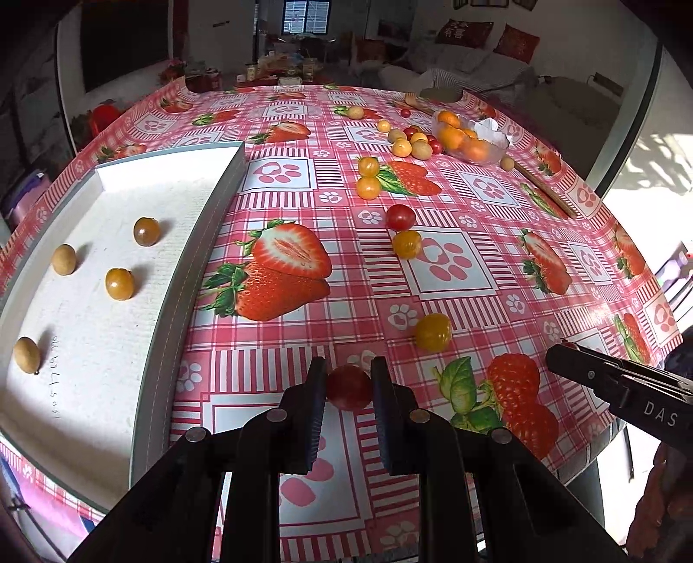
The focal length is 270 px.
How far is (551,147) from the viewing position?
2.489 feet

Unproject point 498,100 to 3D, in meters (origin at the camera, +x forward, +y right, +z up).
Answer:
(0.958, 0.782, 1.031)

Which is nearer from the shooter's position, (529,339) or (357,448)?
(357,448)

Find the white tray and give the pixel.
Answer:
(108,329)

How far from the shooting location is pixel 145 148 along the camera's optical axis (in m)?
0.274

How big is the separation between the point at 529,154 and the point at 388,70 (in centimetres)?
227.1

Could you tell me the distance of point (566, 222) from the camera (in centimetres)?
28.8

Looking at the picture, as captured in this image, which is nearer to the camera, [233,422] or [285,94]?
[233,422]

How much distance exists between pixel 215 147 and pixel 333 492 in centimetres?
28.5

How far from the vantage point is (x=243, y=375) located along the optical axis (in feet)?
0.411

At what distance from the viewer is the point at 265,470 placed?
0.054m

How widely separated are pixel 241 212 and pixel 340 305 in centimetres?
11.5

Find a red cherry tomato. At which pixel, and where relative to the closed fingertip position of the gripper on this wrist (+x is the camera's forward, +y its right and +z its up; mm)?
(348,387), offset (-18, 0, -5)

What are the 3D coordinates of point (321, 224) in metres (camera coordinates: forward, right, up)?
(0.199, -0.021, 0.055)

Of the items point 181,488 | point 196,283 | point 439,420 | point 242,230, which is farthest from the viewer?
point 242,230

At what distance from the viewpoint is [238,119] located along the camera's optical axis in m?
0.336

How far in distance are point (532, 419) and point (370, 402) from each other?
107mm

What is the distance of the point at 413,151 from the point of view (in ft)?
0.945

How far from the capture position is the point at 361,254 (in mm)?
186
